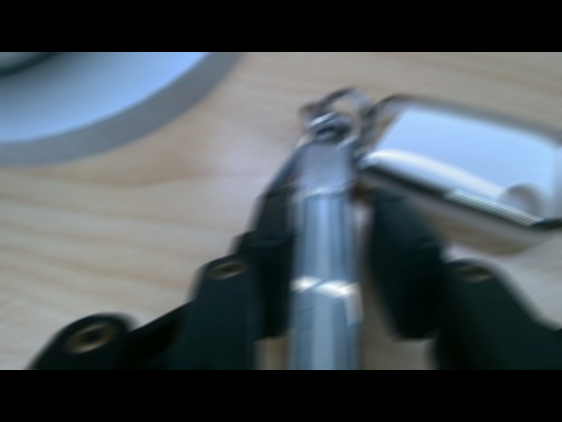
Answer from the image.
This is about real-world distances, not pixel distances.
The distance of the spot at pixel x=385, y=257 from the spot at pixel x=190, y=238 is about 2.6 inches.
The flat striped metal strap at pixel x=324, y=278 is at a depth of 3.1 inches.
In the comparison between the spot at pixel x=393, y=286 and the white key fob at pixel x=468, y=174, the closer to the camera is the spot at pixel x=393, y=286.
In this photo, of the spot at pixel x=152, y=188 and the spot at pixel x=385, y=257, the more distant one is the spot at pixel x=152, y=188.
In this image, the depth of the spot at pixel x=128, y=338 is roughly 2.3 inches.
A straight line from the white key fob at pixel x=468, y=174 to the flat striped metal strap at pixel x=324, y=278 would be 2.4 inches long.
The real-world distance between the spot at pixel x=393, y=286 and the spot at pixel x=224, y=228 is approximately 2.4 inches.
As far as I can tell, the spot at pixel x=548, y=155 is 4.0 inches from the camera.
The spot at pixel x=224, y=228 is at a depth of 4.6 inches.
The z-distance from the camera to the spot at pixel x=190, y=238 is 4.6 inches.
